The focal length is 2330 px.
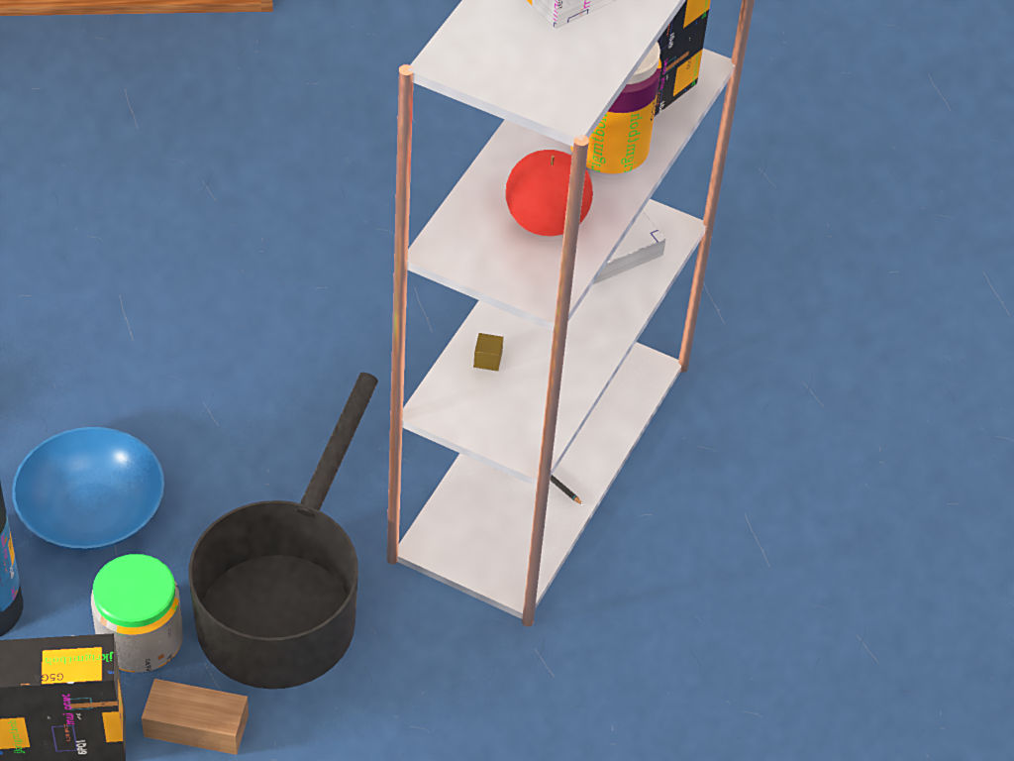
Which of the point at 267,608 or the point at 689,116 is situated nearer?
the point at 689,116

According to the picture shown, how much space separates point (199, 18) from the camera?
298.7 cm

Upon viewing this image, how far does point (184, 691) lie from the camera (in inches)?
91.35

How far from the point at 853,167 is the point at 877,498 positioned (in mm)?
506

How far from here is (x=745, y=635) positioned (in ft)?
8.008

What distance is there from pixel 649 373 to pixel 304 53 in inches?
26.04

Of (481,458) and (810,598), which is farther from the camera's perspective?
(810,598)

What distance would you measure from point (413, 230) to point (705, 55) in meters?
0.586

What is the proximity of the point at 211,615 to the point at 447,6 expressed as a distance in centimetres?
103.7

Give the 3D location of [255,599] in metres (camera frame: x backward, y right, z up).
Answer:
(-2.431, -0.261, -0.228)

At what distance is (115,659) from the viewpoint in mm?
2220

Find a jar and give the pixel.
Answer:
(139, 611)

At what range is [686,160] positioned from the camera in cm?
287.4

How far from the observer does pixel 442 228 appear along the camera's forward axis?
2.133 m

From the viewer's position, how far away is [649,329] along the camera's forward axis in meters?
2.698

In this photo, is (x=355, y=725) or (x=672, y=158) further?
(x=355, y=725)

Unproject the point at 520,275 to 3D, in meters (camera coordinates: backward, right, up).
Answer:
(-2.102, 0.012, 0.094)

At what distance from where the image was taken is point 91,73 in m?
2.912
